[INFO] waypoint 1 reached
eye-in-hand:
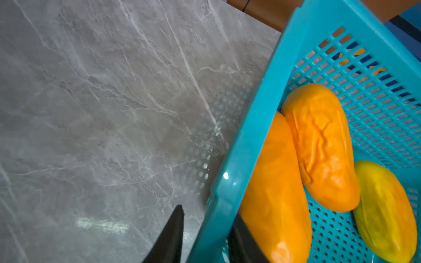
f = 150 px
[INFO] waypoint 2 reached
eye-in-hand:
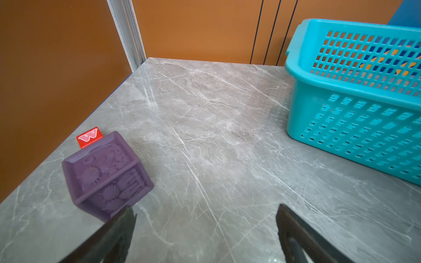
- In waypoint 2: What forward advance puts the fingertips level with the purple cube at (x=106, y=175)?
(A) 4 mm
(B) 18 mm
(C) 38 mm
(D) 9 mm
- C
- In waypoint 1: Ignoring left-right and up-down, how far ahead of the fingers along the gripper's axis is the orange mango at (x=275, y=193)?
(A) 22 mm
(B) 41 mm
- A
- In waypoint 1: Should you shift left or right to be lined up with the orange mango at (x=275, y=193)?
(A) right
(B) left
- A
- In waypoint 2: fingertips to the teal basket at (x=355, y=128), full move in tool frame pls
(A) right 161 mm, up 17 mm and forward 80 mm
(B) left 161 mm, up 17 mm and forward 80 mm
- A
